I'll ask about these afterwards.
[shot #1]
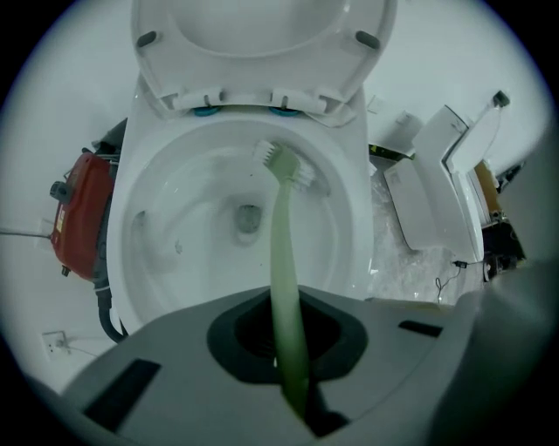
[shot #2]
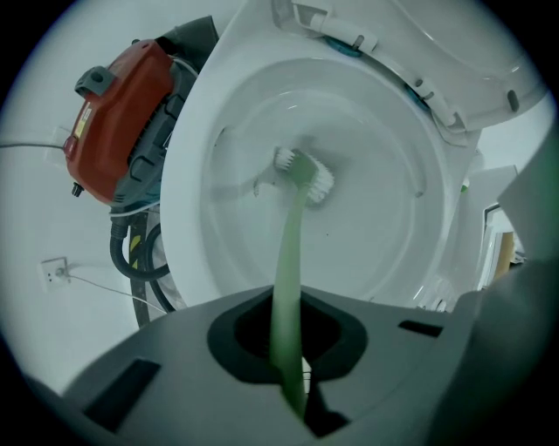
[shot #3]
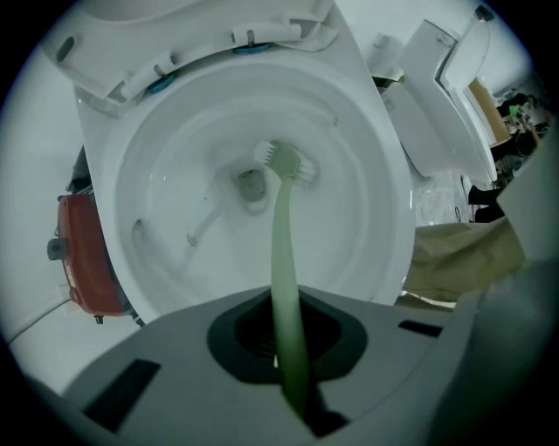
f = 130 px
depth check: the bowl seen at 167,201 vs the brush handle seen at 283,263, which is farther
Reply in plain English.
Comparing the brush handle seen at 283,263 and the bowl seen at 167,201, the more distant object is the bowl.
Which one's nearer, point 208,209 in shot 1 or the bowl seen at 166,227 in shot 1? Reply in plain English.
Of point 208,209 in shot 1 and the bowl seen at 166,227 in shot 1, the camera is closer to the bowl seen at 166,227 in shot 1.
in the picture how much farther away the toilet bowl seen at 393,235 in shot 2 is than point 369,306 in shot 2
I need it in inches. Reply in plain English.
The depth gap between point 369,306 in shot 2 and the farther toilet bowl seen at 393,235 in shot 2 is 5.2 inches.
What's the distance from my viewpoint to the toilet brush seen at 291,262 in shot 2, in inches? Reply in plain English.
The camera is separated from the toilet brush seen at 291,262 in shot 2 by 3.9 inches.
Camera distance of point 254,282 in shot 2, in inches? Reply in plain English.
Point 254,282 in shot 2 lies at roughly 6.3 inches from the camera.
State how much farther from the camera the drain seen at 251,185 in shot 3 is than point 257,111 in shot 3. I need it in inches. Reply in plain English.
The drain seen at 251,185 in shot 3 is more remote from the camera than point 257,111 in shot 3 by 6.0 inches.
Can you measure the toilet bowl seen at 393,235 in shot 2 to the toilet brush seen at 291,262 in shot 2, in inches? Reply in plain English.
The real-world distance between the toilet bowl seen at 393,235 in shot 2 and the toilet brush seen at 291,262 in shot 2 is approximately 8.6 inches.
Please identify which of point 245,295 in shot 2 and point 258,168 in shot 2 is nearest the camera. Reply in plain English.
Of point 258,168 in shot 2 and point 245,295 in shot 2, the one nearer the lens is point 245,295 in shot 2.
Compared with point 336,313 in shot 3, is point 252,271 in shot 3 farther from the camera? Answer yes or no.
Yes.
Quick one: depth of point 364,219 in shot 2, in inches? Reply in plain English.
From where the picture was taken, point 364,219 in shot 2 is about 9.0 inches away.
